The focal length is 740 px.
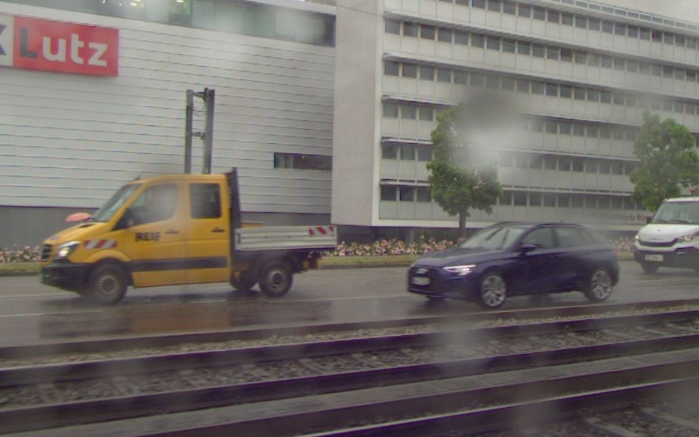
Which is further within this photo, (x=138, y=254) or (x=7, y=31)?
(x=7, y=31)

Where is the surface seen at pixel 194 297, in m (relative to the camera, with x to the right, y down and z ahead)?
(-2.83, 1.37, 13.45)

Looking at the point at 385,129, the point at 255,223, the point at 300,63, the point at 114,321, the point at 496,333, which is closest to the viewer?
the point at 496,333

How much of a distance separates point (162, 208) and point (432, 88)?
53399mm

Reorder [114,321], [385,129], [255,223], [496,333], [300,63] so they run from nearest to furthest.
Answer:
[496,333]
[114,321]
[255,223]
[385,129]
[300,63]

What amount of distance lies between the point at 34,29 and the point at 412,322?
63.3 metres

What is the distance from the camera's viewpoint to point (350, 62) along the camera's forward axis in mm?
64879

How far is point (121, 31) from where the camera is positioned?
6802 centimetres

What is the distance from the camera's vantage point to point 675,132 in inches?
1512

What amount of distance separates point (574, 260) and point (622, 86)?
67.1 meters

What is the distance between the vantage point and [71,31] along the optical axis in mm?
65502

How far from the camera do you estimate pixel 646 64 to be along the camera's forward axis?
7745 centimetres

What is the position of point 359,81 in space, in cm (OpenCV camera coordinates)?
(87, -1138, 6357)

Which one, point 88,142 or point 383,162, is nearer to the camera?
point 383,162

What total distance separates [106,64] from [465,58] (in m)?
32.8

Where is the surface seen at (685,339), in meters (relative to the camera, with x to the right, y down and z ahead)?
(4.08, 1.42, 9.09)

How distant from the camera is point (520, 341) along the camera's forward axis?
361 inches

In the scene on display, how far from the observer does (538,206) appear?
70728 millimetres

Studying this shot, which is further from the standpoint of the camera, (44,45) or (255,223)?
(44,45)

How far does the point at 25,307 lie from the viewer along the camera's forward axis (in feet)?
36.6

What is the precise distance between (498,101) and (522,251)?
56901 mm

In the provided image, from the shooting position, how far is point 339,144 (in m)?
66.7

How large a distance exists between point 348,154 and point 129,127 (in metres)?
21.0
